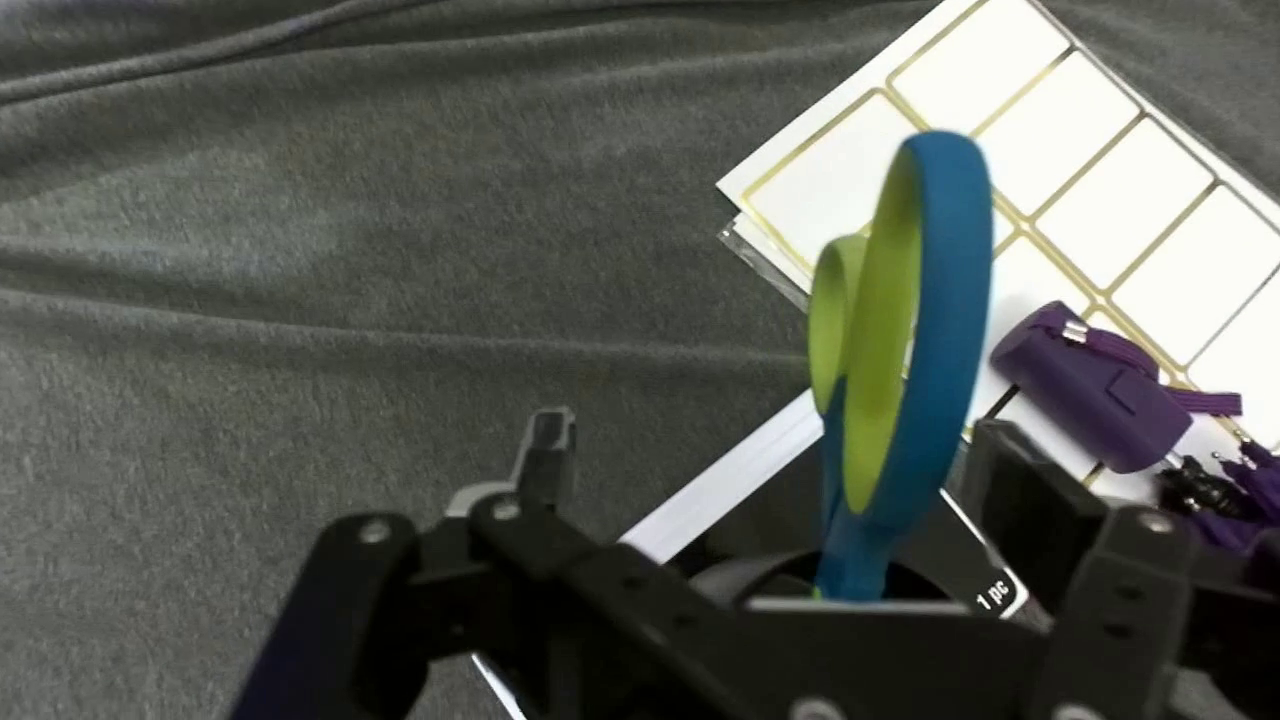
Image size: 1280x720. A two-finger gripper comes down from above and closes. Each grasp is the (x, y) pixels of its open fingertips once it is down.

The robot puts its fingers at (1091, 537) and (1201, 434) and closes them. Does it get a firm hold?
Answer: No

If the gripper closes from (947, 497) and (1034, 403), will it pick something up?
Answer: No

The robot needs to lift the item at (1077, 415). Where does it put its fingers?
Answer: [[1004, 315], [1120, 481]]

